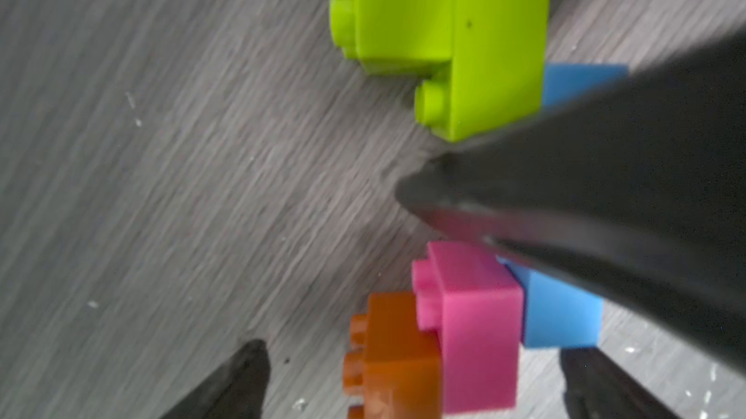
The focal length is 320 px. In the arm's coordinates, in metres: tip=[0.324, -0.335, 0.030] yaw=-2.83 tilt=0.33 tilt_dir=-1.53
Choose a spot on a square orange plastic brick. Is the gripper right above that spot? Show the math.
Square orange plastic brick: pixel (400, 376)
Where the gripper would land: (409, 360)
Offset right in the image ≈ -0.004 m
Offset up in the image ≈ 0.013 m (as if seen from straight overhead; perspective puts the point's pixel below the landing spot)
Image right, in the arm's axes = (cos(yaw), sin(yaw)) = (cos(-2.83), sin(-2.83)) = (-0.952, -0.307)
Image up, in the arm's axes = (-sin(yaw), cos(yaw)) = (0.307, -0.952)
Move = offset right * image right + offset up * image up = -0.004 * (-0.952, -0.307) + 0.013 * (0.307, -0.952) = (0.008, -0.011) m
Goal = tip + move = (0.324, -0.335) + (0.008, -0.011) = (0.332, -0.346) m
Length of the move = sqrt(0.008^2 + (-0.011)^2) = 0.014 m
Lined up (within 0.02 m)? 0.014 < 0.02, so yes
